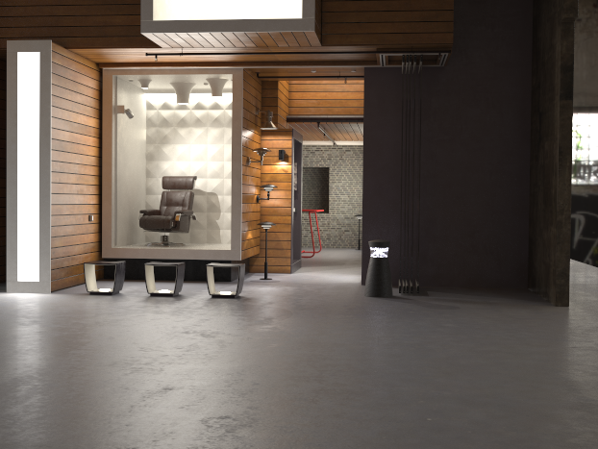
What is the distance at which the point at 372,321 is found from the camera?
8268 millimetres

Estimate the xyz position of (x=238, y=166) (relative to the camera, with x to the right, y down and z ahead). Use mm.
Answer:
(-839, -805, 11881)

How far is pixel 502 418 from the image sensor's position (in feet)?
15.1

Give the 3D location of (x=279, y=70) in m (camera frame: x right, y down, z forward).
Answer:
(-0.29, -2.25, 12.44)

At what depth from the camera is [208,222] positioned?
44.8 feet

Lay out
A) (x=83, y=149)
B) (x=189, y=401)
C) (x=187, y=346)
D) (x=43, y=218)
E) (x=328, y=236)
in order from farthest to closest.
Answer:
(x=328, y=236) → (x=83, y=149) → (x=43, y=218) → (x=187, y=346) → (x=189, y=401)

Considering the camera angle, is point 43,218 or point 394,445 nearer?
point 394,445

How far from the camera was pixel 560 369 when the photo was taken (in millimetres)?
5972

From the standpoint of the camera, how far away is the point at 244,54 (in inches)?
419

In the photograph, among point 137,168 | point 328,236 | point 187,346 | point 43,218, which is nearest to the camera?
point 187,346

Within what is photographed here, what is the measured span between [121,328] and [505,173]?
20.2 feet

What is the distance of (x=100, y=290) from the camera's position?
1035cm

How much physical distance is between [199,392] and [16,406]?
3.44ft

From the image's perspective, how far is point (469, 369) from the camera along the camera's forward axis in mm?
5931

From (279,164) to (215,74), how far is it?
2208 millimetres

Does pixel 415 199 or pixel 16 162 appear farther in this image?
pixel 415 199

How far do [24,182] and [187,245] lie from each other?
315cm

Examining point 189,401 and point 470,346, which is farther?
point 470,346

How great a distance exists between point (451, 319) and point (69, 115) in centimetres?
563

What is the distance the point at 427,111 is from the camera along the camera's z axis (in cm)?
1172

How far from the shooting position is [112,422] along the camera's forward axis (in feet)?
14.5

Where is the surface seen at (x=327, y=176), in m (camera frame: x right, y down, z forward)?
(0.74, -1.25, 22.25)

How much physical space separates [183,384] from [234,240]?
6607mm
